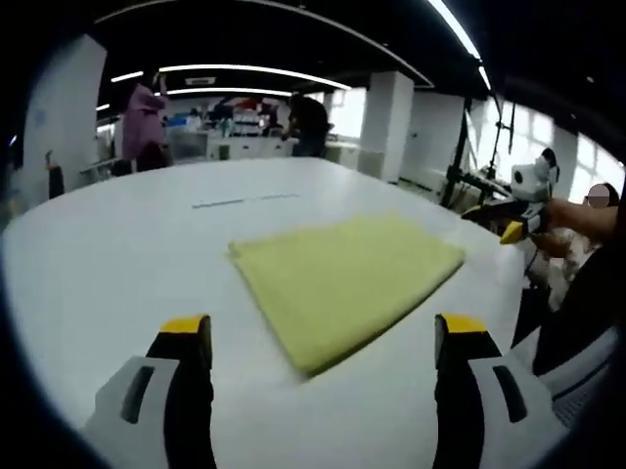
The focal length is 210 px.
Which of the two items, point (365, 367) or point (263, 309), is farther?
point (263, 309)

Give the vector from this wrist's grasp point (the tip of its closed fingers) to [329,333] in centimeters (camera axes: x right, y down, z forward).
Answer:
(0.9, 4.9, 5.7)

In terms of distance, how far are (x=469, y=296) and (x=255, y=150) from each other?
2.426 metres

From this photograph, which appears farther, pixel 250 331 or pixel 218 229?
pixel 218 229

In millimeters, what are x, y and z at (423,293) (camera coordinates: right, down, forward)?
(135, 86, 246)

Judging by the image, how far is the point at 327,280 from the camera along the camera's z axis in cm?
24.9

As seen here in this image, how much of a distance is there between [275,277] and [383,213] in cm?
34.2

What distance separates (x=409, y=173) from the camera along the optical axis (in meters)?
4.819

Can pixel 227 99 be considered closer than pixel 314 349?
No

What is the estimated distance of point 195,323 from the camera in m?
0.080

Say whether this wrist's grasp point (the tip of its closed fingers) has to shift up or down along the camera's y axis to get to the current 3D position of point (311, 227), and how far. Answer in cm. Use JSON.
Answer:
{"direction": "up", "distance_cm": 5.5}

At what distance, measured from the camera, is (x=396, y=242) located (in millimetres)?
363

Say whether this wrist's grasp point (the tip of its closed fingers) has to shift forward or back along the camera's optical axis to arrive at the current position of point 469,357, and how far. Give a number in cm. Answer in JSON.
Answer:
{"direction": "back", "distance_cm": 6.8}

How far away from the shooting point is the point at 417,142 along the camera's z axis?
4.448m

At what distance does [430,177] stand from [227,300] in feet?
16.973

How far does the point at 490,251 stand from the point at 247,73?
21.331 ft

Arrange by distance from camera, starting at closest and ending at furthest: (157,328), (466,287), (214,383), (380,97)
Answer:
(214,383), (157,328), (466,287), (380,97)

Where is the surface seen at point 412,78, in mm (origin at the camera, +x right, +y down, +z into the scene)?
(2124, -3561, 3596)

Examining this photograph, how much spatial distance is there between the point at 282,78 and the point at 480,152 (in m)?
5.677

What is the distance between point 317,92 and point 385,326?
22.764 ft

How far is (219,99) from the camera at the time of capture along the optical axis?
4856mm

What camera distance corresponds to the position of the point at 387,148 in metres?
4.065

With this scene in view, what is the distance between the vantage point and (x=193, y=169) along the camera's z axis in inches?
28.52

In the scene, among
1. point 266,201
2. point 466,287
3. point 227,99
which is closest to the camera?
point 466,287

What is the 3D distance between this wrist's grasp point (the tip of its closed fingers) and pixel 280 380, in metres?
0.079

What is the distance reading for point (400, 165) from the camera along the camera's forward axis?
4.498 m

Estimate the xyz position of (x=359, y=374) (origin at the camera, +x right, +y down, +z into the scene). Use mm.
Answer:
(32, 124, 144)
